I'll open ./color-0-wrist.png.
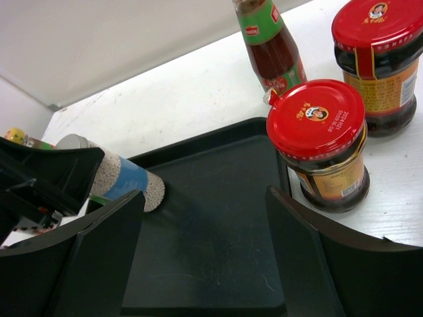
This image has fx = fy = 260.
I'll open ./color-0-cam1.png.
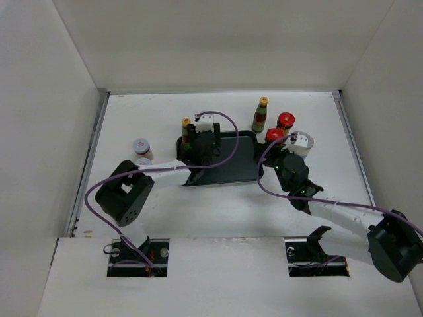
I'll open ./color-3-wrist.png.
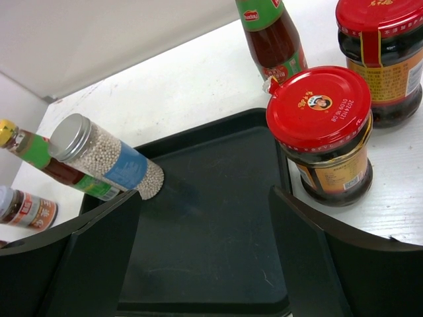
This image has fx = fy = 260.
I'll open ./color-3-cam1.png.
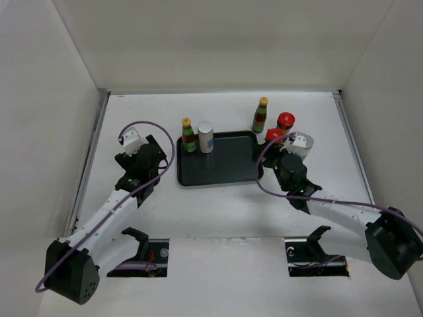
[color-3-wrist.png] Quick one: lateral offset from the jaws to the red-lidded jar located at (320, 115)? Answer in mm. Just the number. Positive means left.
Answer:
-74
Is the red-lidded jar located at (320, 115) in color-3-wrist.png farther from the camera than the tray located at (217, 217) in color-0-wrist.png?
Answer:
no
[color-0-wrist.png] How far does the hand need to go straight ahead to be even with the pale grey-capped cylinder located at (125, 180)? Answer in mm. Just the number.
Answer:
117
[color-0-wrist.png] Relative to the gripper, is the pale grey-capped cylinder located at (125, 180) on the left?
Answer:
yes
